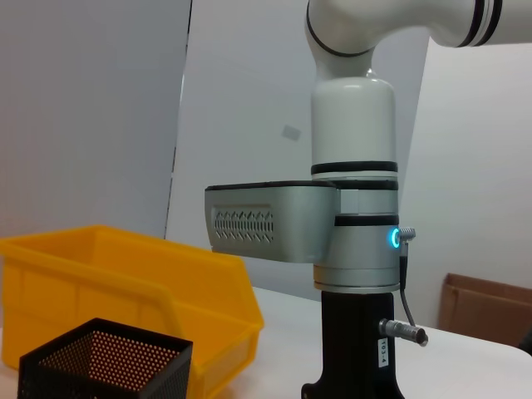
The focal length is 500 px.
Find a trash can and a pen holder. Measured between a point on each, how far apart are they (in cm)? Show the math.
Trash can: pixel (125, 283), depth ≈ 40.4 cm
Pen holder: pixel (101, 362), depth ≈ 33.7 cm
Offset in the image plane ≈ 4.2 cm
Depth offset = 40.4 - 33.7 = 6.7 cm
Distance = sqrt(offset in the image plane^2 + depth offset^2) = sqrt(4.2^2 + 6.7^2) = 7.9 cm
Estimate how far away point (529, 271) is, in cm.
241.0
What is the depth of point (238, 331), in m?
0.507
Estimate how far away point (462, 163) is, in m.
2.356
